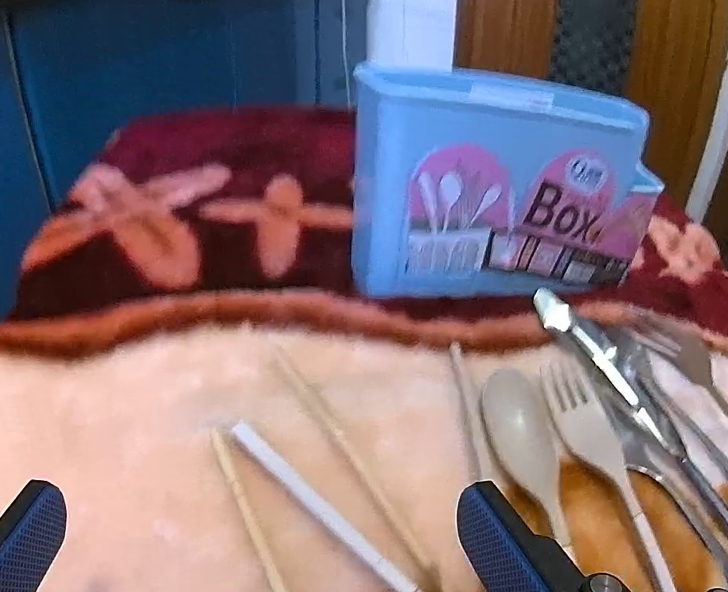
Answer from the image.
**Which lies at the greater depth: the light blue utensil box @ (495, 189) or the beige fork @ (588, 430)?**
The light blue utensil box

**Looking at this photo, is the beige spoon @ (518, 438) farther from the camera than point (308, 155)? Write 1 for yes and 0 for no.**
0

**What's the distance between the beige spoon @ (518, 438) and the beige fork @ (588, 430)? Round it.**
About 4 centimetres

**Need the farther of point (611, 90) and point (529, 547) from the camera.**
Point (611, 90)

**how far away is point (428, 189) from the camera in this shot
Round it.**
About 22 centimetres

**which is deeper point (147, 360) or point (603, 217)**
Point (603, 217)

**camera to point (440, 339) distance pls
Round it.**
About 22 centimetres

**How far does the light blue utensil box @ (495, 189) sit from point (440, 339)? Round it.**
About 8 centimetres

